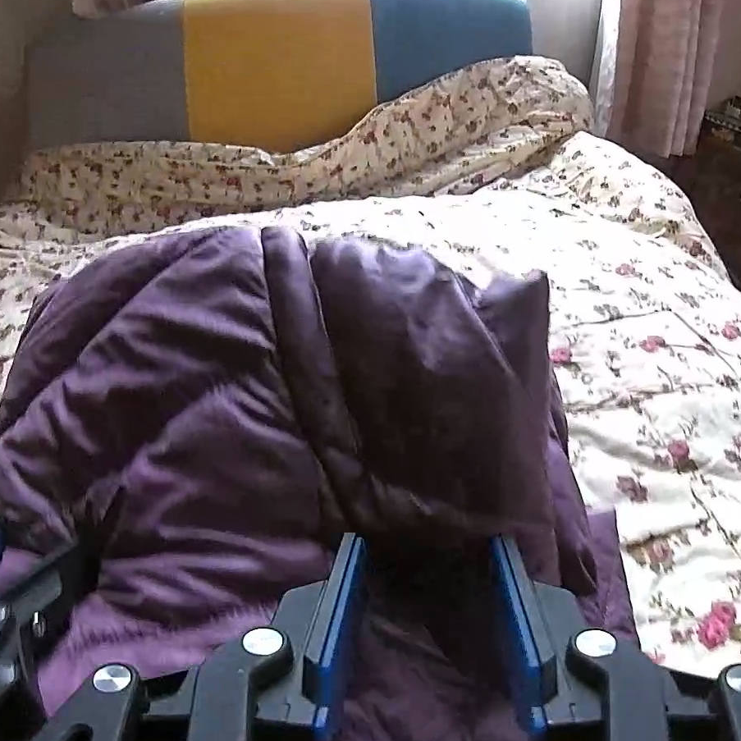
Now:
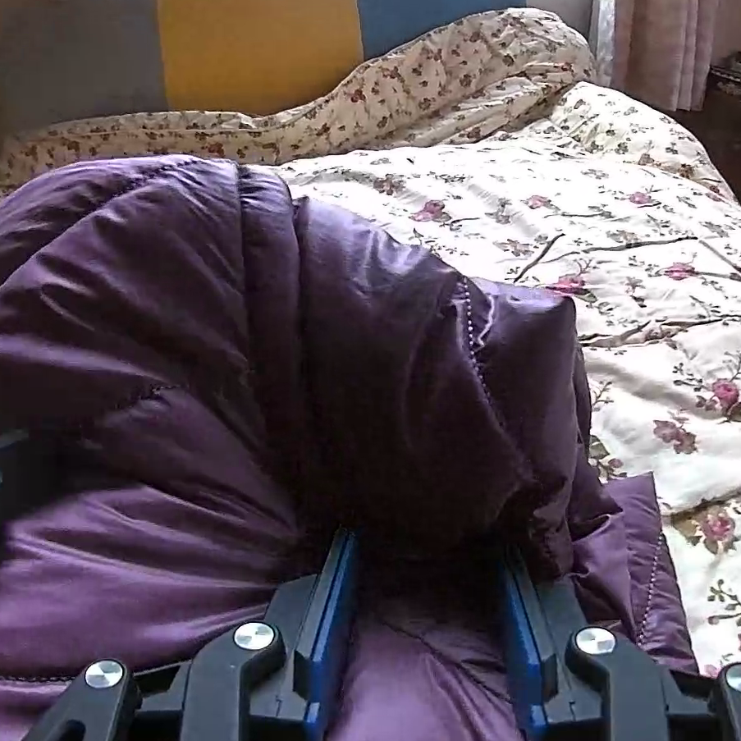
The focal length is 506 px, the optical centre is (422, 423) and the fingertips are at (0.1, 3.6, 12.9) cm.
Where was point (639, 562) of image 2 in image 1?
[606, 571]
